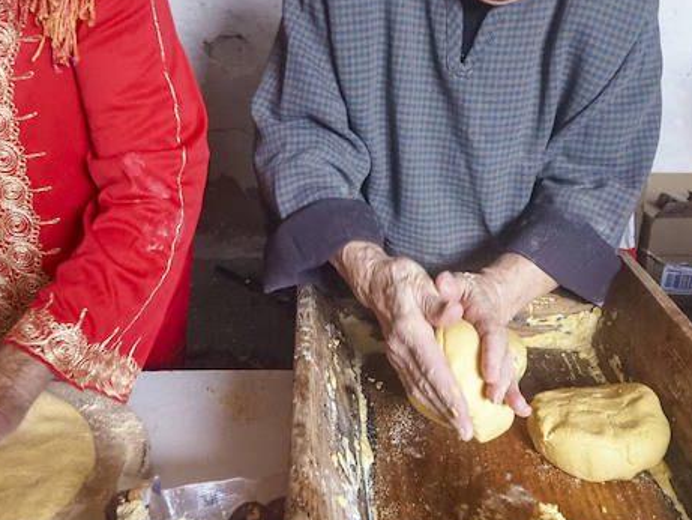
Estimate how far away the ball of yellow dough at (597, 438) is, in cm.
122.1
